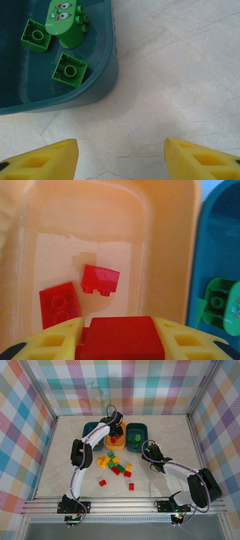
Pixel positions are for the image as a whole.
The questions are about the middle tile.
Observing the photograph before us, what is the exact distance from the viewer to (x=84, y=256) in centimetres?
15.5

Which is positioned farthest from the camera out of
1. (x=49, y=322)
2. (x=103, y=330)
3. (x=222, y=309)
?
(x=222, y=309)

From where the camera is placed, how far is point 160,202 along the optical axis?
0.15 metres

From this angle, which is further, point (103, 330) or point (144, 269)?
point (144, 269)

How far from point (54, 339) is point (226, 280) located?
205 mm

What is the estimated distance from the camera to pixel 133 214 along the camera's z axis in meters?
0.16

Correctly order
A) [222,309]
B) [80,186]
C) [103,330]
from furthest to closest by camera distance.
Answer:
[222,309] → [80,186] → [103,330]

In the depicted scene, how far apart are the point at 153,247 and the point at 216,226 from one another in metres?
0.10

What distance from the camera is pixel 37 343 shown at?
64 millimetres

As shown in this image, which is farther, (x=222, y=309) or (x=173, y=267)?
(x=222, y=309)

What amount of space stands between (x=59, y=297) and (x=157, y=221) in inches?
5.01

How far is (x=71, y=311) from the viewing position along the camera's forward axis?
0.439 ft

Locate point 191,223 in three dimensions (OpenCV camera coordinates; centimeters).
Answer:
(5.7, -3.6, 11.2)

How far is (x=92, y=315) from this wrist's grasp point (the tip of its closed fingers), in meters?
0.07

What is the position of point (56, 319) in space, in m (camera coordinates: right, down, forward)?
(-0.053, 0.042, 0.128)

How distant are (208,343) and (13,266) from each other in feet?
0.52

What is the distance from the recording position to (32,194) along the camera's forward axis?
0.14 meters

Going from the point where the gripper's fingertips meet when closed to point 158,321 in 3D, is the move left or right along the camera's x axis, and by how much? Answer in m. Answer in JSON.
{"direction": "right", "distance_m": 0.022}

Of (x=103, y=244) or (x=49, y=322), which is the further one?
(x=103, y=244)

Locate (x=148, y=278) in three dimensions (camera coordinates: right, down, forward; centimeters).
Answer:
(3.4, 0.9, 16.6)

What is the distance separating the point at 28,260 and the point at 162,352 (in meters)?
0.14

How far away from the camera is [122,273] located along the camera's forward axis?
6.49 inches

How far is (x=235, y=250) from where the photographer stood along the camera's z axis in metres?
0.20

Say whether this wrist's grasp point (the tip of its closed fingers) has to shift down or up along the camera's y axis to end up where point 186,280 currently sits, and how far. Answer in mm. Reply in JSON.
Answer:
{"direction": "up", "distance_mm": 27}

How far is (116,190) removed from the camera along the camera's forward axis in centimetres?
15.8

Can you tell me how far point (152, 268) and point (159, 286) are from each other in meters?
0.02

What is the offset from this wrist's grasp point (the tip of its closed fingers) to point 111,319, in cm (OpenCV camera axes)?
(-0.5, -0.5, -0.3)
